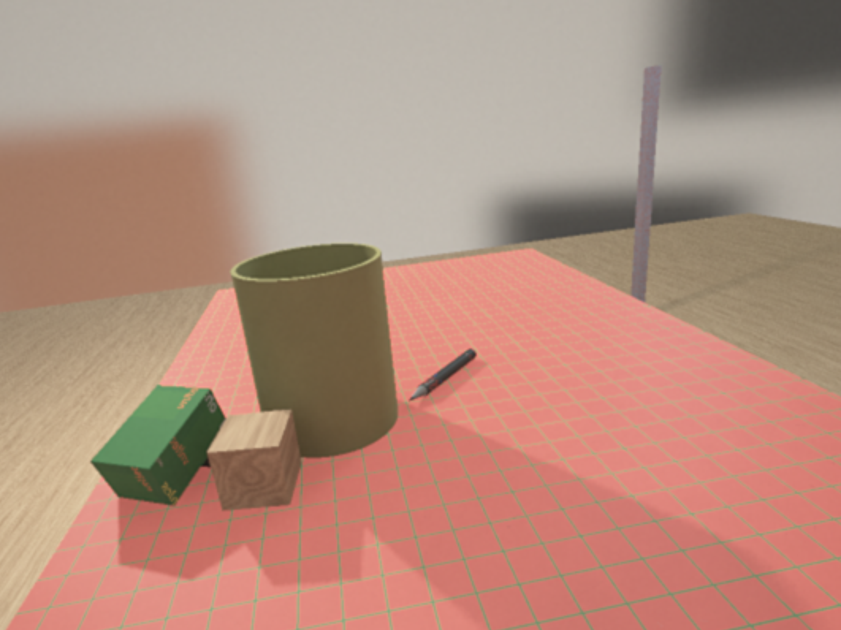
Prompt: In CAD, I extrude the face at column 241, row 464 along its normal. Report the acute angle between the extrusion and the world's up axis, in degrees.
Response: 90°

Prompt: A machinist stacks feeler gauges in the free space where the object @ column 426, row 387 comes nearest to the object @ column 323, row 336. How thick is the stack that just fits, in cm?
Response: 1.0 centimeters

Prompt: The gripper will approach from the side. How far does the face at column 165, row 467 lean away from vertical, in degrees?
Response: 0°

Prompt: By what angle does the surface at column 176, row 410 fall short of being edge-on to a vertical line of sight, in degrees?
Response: 74°

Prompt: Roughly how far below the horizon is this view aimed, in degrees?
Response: 20°

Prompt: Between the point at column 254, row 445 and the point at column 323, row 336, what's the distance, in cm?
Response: 8.6 centimeters

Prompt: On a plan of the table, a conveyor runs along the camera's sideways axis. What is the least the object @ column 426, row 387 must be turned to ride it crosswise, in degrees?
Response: 36°

